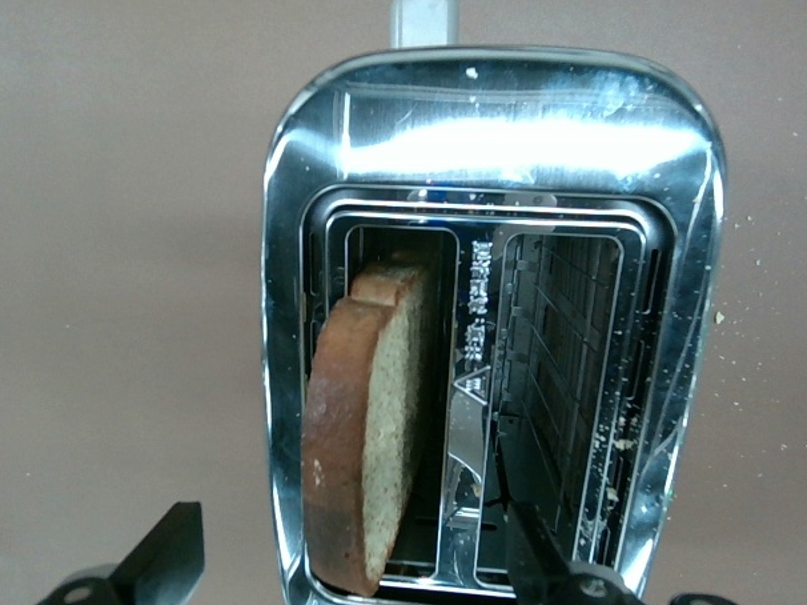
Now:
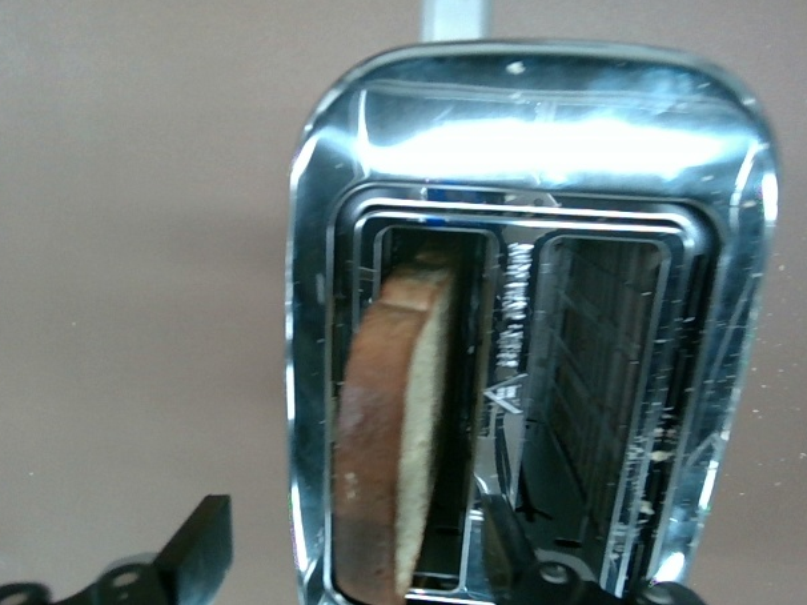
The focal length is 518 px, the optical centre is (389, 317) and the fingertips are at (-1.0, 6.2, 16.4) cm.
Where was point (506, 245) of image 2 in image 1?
[470, 242]
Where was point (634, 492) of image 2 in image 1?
[600, 479]
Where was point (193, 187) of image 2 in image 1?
[180, 190]
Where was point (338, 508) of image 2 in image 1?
[306, 494]
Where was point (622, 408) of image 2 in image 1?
[589, 399]
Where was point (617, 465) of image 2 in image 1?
[585, 454]
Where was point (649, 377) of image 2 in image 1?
[610, 368]
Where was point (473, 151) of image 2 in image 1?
[434, 152]
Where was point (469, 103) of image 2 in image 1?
[428, 105]
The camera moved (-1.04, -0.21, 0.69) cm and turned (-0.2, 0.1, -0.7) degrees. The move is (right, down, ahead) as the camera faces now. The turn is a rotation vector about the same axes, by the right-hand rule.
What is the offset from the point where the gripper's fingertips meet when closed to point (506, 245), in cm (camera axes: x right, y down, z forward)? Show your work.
In image 1: (470, 242)
Lens distortion: small
Corrected for the turn = (470, 242) rotated by (0.2, -0.1, 0.7) degrees = (470, 241)
Parallax in x = 470 - 506 = -36 px
Pixels from centre = 470 - 389 = 81 px
Depth = (focal length * move right - pixels from centre * move ahead) / parallax = (518 * (-1.04) - 81 * 0.69) / (-36) = (-538.72 - 55.89) / (-36) = -594.61 / (-36) = 16.5 cm
Right of the camera = (x - centre x) * depth / focal length = (506 - 389) * 16.5 / 518 = 3.7 cm
Down from the camera = (y - centre y) * depth / focal length = (245 - 317) * 16.5 / 518 = -2.3 cm
From the fingertips = (right, down, depth) - fingertips = (3.7, -2.3, 16.5) - (-1.0, 6.2, 16.4) = (4.7, -8.5, 0.1) cm
Between the fingers? no
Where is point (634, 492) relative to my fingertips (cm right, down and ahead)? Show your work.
In image 1: (600, 479)
Lens distortion: small
Corrected for the turn = (600, 479) rotated by (0.2, -0.1, 0.7) degrees = (597, 479)
Parallax in x = 597 - 634 = -37 px
Pixels from centre = 597 - 389 = 208 px
Depth = (focal length * move right - pixels from centre * move ahead) / parallax = (518 * (-1.04) - 208 * 0.69) / (-37) = (-538.72 - 143.52) / (-37) = -682.24 / (-37) = 18.4 cm
Right of the camera ≈ 8.9 cm
Down from the camera ≈ 6.3 cm
From the fingertips = (right, down, depth) - fingertips = (8.9, 6.3, 18.4) - (-1.0, 6.2, 16.4) = (9.9, 0.1, 2.0) cm
Between the fingers? no
